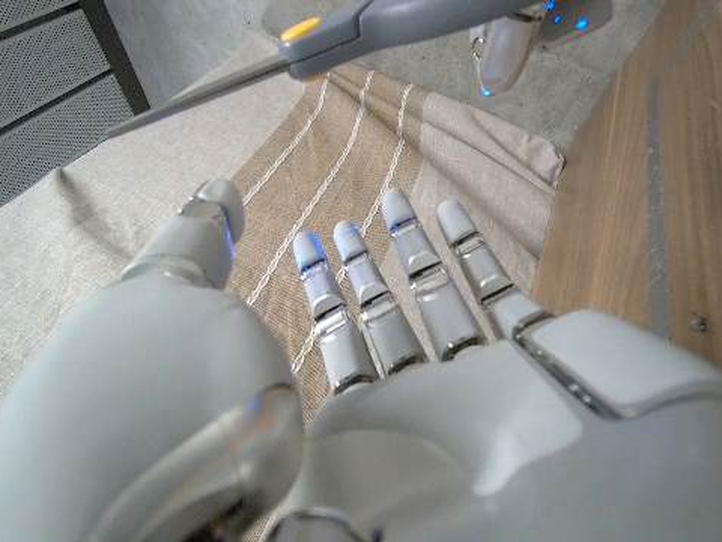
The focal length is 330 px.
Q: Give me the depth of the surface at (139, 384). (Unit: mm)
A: About 47 millimetres.
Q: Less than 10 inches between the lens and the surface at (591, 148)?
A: No.
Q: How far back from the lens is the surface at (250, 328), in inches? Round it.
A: Its depth is about 2 inches.
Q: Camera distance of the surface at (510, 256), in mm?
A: Estimated at 612 millimetres.
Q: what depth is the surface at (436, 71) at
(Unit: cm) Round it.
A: Its depth is about 82 centimetres.
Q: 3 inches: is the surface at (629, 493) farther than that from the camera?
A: No.
